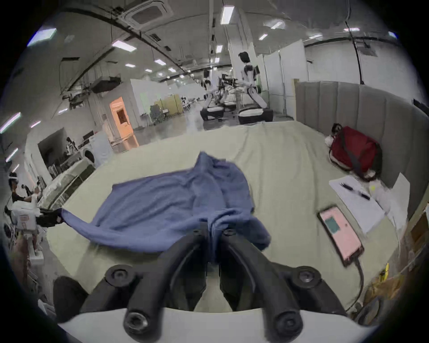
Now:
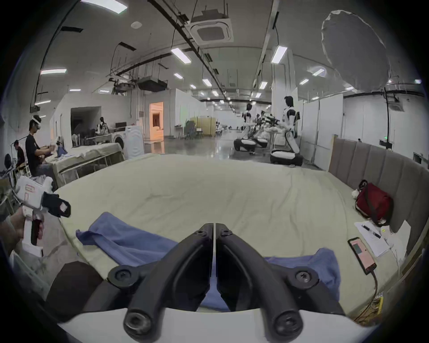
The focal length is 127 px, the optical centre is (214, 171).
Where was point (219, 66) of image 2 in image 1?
[170, 42]
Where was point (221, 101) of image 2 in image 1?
[181, 76]
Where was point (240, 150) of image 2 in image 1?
[208, 119]
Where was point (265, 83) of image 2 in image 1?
[221, 46]
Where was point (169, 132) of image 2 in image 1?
[137, 124]
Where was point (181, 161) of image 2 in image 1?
[136, 154]
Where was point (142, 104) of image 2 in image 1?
[102, 107]
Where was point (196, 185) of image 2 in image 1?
[141, 178]
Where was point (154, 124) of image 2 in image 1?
[121, 121]
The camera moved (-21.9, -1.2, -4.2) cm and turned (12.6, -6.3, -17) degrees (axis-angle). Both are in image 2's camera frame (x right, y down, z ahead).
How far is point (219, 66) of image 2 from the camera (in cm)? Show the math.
In image 1: (170, 42)
Lens distortion: too large to triangulate
Depth ~ 629.9 cm
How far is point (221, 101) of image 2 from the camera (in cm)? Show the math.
In image 1: (181, 76)
Lens distortion: too large to triangulate
Depth ~ 734.5 cm
